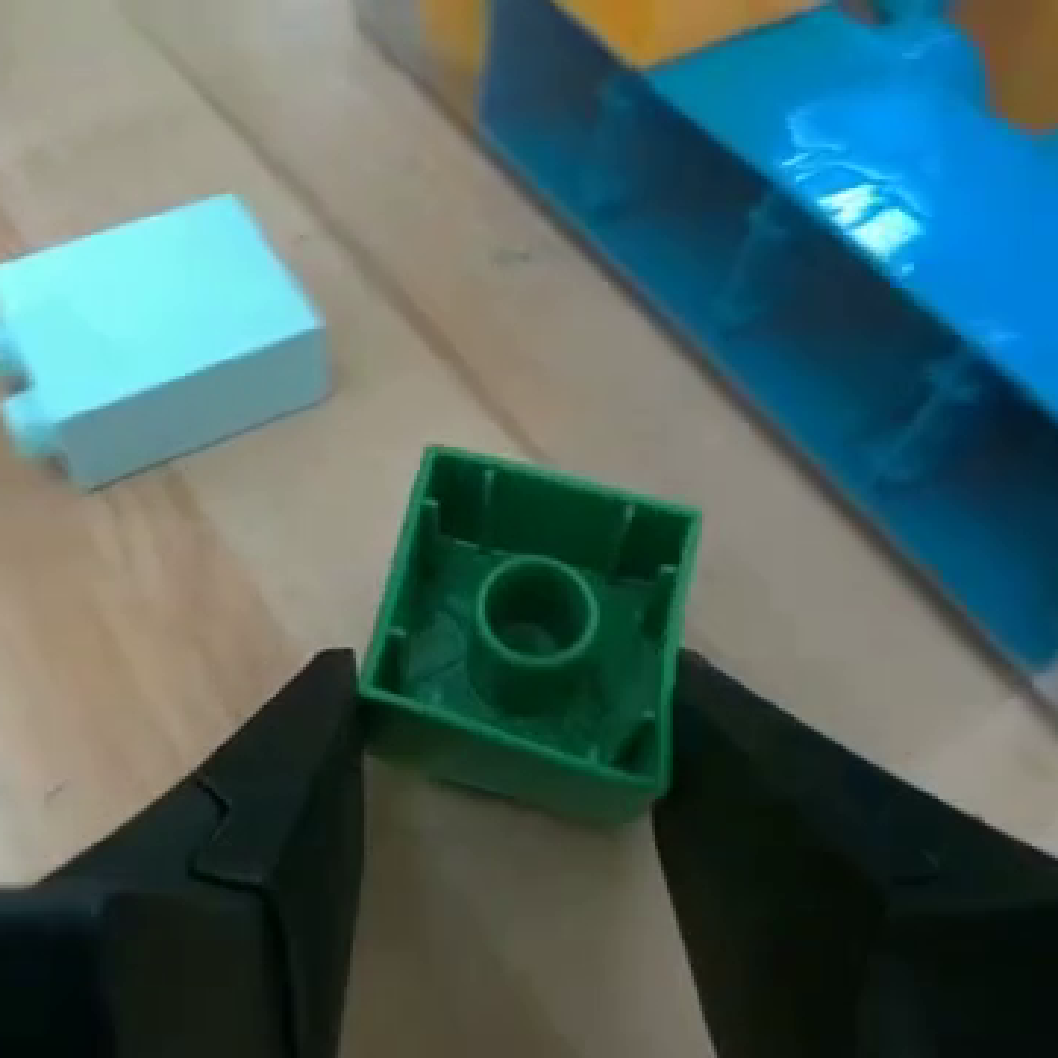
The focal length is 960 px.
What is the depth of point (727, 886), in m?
0.080
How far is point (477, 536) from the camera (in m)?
0.117
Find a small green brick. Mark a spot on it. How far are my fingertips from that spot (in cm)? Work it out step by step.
Where the fingertips would meet: pixel (514, 705), depth: about 11.0 cm
Small green brick: pixel (527, 627), depth: about 11.3 cm
Ahead = object depth - fingertip depth = 11.3 - 11.0 = 0.3 cm
Right of the fingertips: about 0.2 cm
Down from the fingertips: about -0.9 cm
Straight-line distance = sqrt(ahead^2 + right^2 + down^2) = sqrt(0.3^2 + 0.2^2 + (-0.9)^2) = 1.0 cm
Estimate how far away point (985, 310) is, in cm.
10.9
